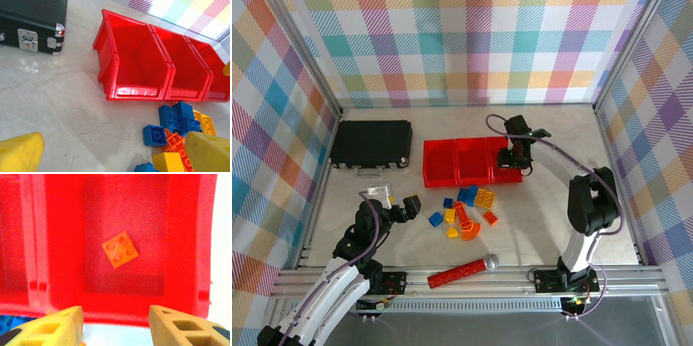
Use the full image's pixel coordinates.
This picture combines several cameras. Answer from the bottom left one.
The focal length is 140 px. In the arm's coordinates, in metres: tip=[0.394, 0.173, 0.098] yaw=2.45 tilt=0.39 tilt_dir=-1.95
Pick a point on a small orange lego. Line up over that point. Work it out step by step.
Small orange lego: pixel (119, 249)
Where the gripper would land: (123, 283)
Error right in the image ≈ -0.004 m
Error up in the image ≈ 0.041 m
Image right, in the arm's axes = (cos(yaw), sin(yaw)) = (cos(2.45), sin(2.45)) = (-0.770, 0.638)
Image up, in the arm's axes = (-sin(yaw), cos(yaw)) = (-0.638, -0.770)
Move = error right × image right + error up × image up = -0.004 × (-0.770, 0.638) + 0.041 × (-0.638, -0.770) = (-0.023, -0.034) m
Target = tip + move = (0.394, 0.173) + (-0.023, -0.034) = (0.371, 0.139) m
Distance to move = √((-0.023)² + (-0.034)²) = 0.041 m
Lined up before moving (within 0.02 m)? 0.041 ≥ 0.02, so no
